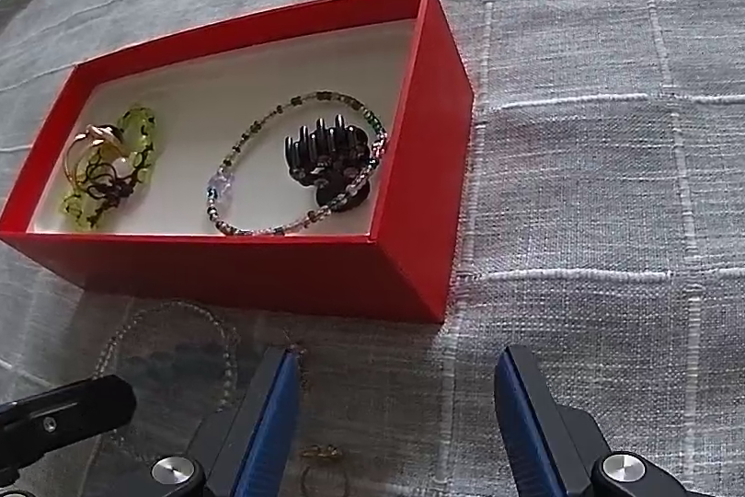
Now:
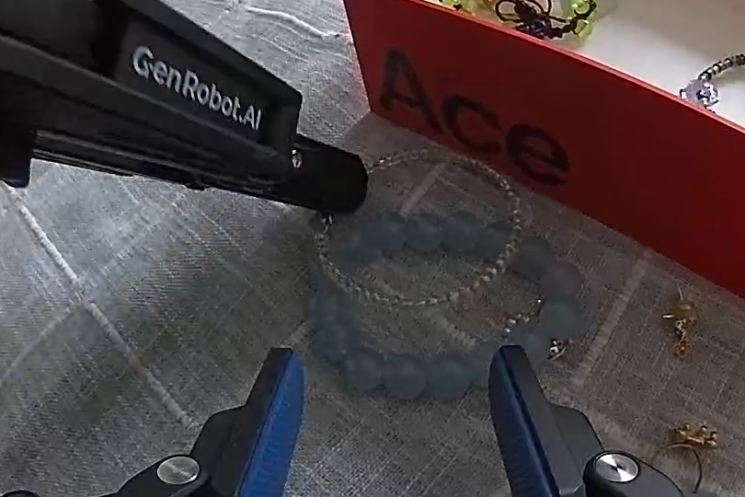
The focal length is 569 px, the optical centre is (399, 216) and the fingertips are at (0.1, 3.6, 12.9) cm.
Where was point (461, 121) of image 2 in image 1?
[119, 283]
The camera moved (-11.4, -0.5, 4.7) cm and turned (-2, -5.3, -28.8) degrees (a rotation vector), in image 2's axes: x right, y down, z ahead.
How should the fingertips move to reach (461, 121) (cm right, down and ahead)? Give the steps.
Match in image 1: (119, 283)
Lens distortion: too large to triangulate
Depth by eye: about 17.4 cm
Right of the camera = (x - centre x) * depth / focal length = (461 - 399) * 17.4 / 569 = 1.9 cm
Down from the camera = (y - centre y) * depth / focal length = (121 - 216) * 17.4 / 569 = -2.9 cm
From the fingertips = (right, down, depth) - fingertips = (1.9, -2.9, 17.4) - (0.1, 3.6, 12.9) = (1.8, -6.5, 4.5) cm
Between the fingers? no
